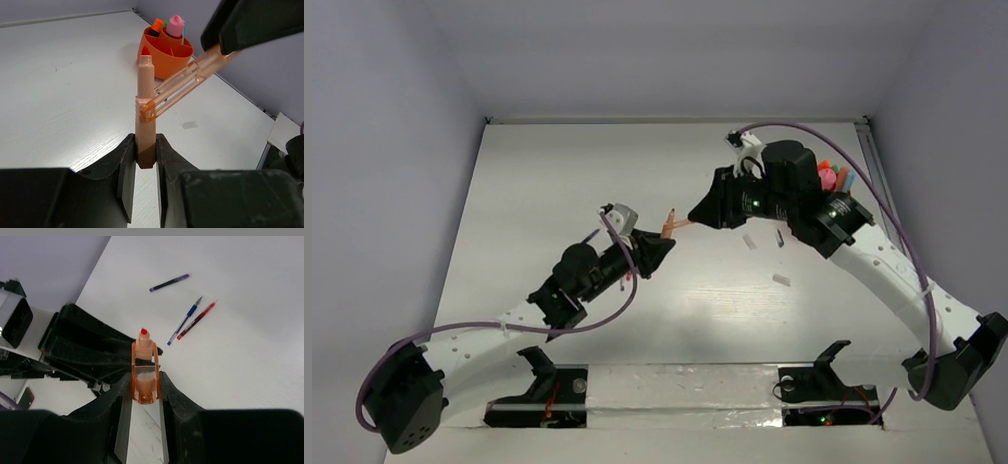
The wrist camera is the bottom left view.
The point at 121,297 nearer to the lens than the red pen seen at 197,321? No
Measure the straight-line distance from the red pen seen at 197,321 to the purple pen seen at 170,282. Around 13.0cm
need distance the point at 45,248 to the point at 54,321 Around 48.7cm
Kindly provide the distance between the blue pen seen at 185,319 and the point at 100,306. Around 31.1cm
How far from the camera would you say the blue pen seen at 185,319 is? Around 44.5cm
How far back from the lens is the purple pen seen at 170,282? Around 47.8cm
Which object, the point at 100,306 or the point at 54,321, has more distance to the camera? The point at 100,306
